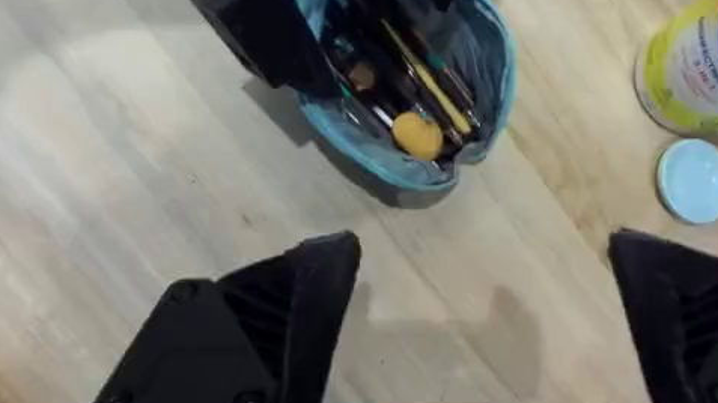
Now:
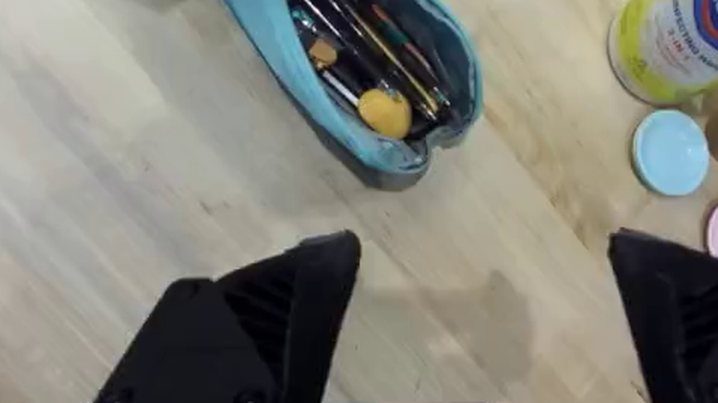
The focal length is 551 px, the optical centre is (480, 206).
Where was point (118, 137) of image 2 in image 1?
[168, 150]
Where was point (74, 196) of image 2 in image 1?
[125, 204]
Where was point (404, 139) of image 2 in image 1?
[434, 160]
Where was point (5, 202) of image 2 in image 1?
[63, 207]
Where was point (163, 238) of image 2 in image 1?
[204, 247]
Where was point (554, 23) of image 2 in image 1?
[582, 53]
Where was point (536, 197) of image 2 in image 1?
[561, 220]
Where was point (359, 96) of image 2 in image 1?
[393, 119]
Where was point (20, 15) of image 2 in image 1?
[88, 36]
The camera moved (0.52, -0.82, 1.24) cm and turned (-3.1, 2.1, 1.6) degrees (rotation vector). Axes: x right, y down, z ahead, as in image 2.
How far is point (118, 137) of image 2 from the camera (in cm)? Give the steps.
In image 1: (168, 150)
Lens distortion: small
Corrected for the turn = (168, 150) rotated by (3.1, -2.1, -1.6) degrees = (137, 127)
Shift in x = 137 − 118 = 19 px
Pixels from centre = 137 − 480 = -343 px
Depth = (focal length × move right − pixels from centre × move ahead) ÷ shift = (551 × 0.52 − (-343) × 1.24) ÷ 19 = (286.52 − (-425.32)) ÷ 19 = 711.84 ÷ 19 = 37.5 cm
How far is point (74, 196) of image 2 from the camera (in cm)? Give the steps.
In image 1: (125, 204)
Lens distortion: small
Corrected for the turn = (125, 204) rotated by (3.1, -2.1, -1.6) degrees = (95, 184)
Shift in x = 95 − 74 = 21 px
Pixels from centre = 95 − 480 = -385 px
Depth = (focal length × move right − pixels from centre × move ahead) ÷ shift = (551 × 0.52 − (-385) × 1.24) ÷ 21 = (286.52 − (-477.4)) ÷ 21 = 763.92 ÷ 21 = 36.4 cm
